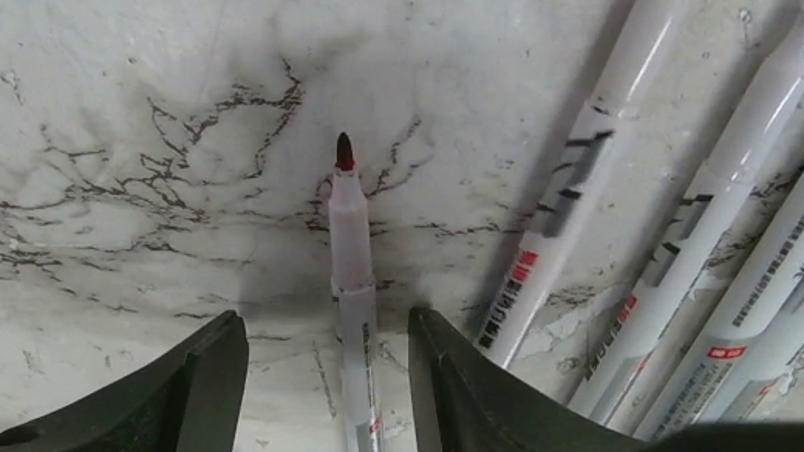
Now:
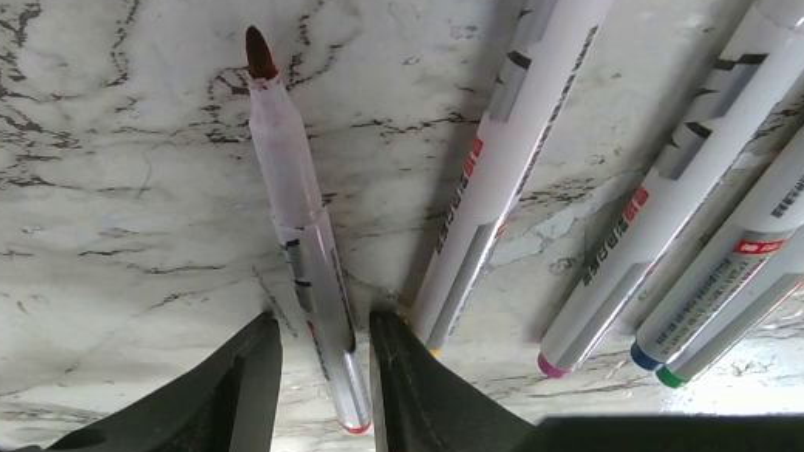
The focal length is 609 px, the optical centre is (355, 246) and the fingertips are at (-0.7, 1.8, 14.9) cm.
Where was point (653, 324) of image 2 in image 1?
[646, 428]
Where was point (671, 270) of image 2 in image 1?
[659, 378]
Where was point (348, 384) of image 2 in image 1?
out of view
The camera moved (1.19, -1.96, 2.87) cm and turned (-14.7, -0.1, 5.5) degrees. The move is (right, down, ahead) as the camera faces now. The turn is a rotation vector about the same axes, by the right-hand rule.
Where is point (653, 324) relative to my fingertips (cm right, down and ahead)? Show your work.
In image 1: (646, 428)
Lens distortion: small
With the camera's turn undone = (646, 428) rotated by (14.7, 0.1, -5.5) degrees = (645, 240)
Disparity in y = 240 − 324 = -84 px
Pixels from centre = 240 − 246 = -6 px
Depth = (focal length × move down − pixels from centre × move ahead) ÷ disparity = (609 × (-1.96) − (-6) × 2.87) ÷ (-84) = (-1193.64 − (-17.22)) ÷ (-84) = -1176.42 ÷ (-84) = 14.0 cm
Right of the camera = (x − centre x) × depth ÷ focal length = (653 − 355) × 14.0 ÷ 609 = 6.9 cm
Down from the camera = (y − centre y) × depth ÷ focal length = (324 − 246) × 14.0 ÷ 609 = 1.8 cm
Offset = (right, down, depth) − fingertips = (6.9, 1.8, 14.0) − (-0.7, 1.8, 14.9) = (7.6, 0.0, -0.9) cm
Is that point where the fingertips would close? no
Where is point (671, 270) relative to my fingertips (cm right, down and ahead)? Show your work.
In image 1: (659, 378)
Lens distortion: small
With the camera's turn undone = (659, 378) rotated by (14.7, 0.1, -5.5) degrees = (659, 191)
Disparity in y = 191 − 270 = -79 px
Pixels from centre = 191 − 246 = -55 px
Depth = (focal length × move down − pixels from centre × move ahead) ÷ disparity = (609 × (-1.96) − (-55) × 2.87) ÷ (-79) = (-1193.64 − (-157.85)) ÷ (-79) = -1035.79 ÷ (-79) = 13.1 cm
Right of the camera = (x − centre x) × depth ÷ focal length = (671 − 355) × 13.1 ÷ 609 = 6.8 cm
Down from the camera = (y − centre y) × depth ÷ focal length = (270 − 246) × 13.1 ÷ 609 = 0.5 cm
Offset = (right, down, depth) − fingertips = (6.8, 0.5, 13.1) − (-0.7, 1.8, 14.9) = (7.5, -1.3, -1.8) cm
Is that point where the fingertips would close? no
